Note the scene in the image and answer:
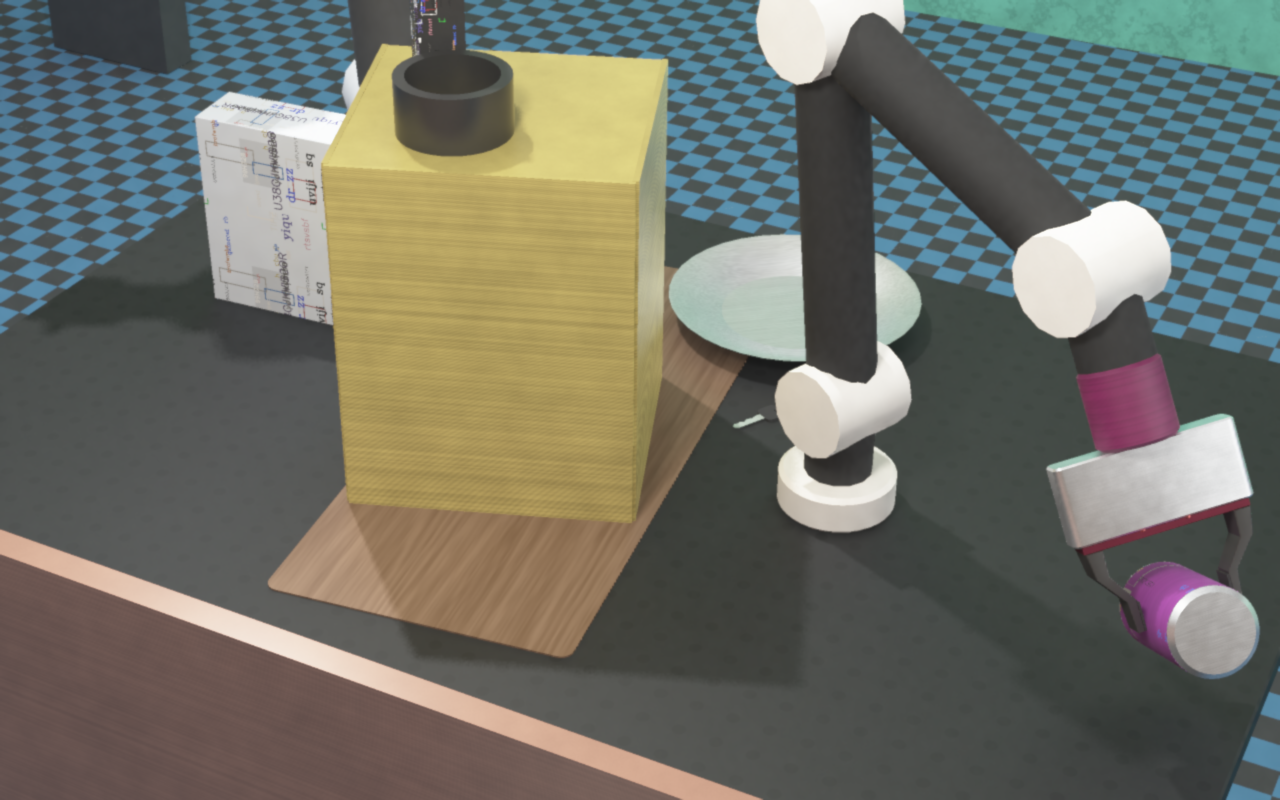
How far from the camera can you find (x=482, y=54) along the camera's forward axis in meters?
1.713

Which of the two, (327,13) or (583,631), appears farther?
(327,13)

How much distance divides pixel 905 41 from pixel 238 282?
78.2 cm

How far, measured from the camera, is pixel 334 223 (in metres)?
1.678

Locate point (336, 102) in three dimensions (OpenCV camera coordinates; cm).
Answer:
(-62.9, -61.7, 445.8)

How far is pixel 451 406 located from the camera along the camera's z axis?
1.760 meters

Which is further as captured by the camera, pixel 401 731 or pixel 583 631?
pixel 583 631

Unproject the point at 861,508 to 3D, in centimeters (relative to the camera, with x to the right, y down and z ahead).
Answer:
(18.4, 9.0, 178.4)

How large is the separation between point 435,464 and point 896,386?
0.387 m

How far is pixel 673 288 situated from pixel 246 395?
42.5 cm

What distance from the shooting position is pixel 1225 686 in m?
1.638

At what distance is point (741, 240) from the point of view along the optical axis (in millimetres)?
2174

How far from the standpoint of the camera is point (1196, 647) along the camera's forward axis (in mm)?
1499

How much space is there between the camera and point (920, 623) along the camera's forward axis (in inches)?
66.86

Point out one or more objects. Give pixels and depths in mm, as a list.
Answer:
- can (1193, 620): 1497 mm

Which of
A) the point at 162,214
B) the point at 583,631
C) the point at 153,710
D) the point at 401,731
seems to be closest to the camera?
the point at 401,731

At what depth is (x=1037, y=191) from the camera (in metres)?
1.532

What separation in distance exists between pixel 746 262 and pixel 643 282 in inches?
17.43
